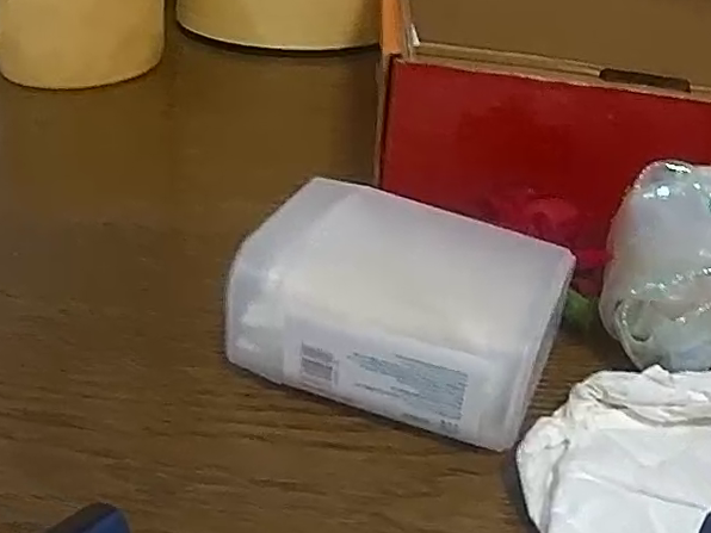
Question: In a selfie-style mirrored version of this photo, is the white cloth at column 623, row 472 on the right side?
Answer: No

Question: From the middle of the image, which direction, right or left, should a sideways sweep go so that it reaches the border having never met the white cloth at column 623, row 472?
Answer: Left

